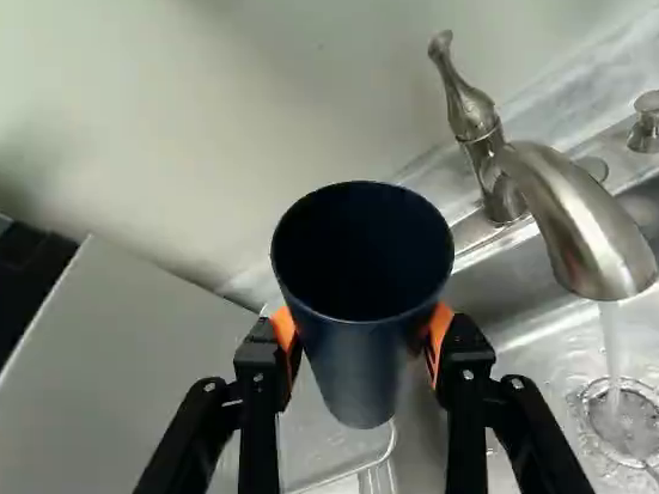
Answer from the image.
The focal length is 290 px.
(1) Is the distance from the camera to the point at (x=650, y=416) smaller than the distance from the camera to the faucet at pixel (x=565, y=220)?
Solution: no
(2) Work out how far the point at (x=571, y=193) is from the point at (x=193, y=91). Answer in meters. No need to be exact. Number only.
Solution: 0.40
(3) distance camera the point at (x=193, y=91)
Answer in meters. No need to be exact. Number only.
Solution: 0.36
